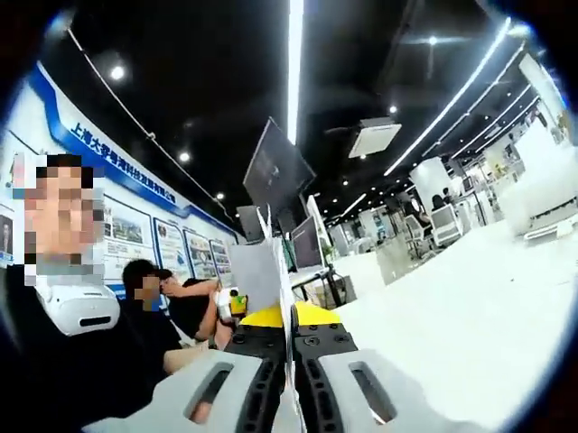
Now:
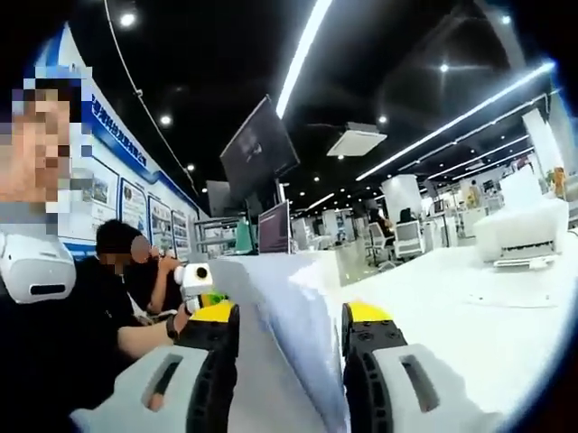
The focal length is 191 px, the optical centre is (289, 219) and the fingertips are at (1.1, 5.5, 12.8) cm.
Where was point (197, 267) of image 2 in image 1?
[230, 290]
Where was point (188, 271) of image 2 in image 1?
[223, 295]
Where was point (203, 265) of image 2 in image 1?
[235, 287]
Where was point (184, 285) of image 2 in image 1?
[220, 307]
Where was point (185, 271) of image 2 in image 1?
[221, 294]
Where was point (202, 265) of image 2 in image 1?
[234, 288]
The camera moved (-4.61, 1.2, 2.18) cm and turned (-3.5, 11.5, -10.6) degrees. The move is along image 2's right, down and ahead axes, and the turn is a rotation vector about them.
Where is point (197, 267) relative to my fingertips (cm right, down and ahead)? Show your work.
In image 1: (230, 290)
Lens distortion: too large to triangulate
Depth by eye ≈ 31.7 cm
Right of the camera ≈ -17.1 cm
Down from the camera ≈ 9.0 cm
Offset = (right, down, depth) - fingertips = (-17.1, 9.0, 31.7) - (1.1, 5.5, 12.8) = (-18.2, 3.5, 18.9) cm
Between the fingers? no
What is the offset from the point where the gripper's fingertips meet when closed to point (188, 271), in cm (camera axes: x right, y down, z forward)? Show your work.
In image 1: (223, 295)
Lens distortion: too large to triangulate
Depth by eye ≈ 30.3 cm
Right of the camera ≈ -18.4 cm
Down from the camera ≈ 9.7 cm
Offset = (right, down, depth) - fingertips = (-18.4, 9.7, 30.3) - (1.1, 5.5, 12.8) = (-19.5, 4.2, 17.5) cm
Between the fingers? no
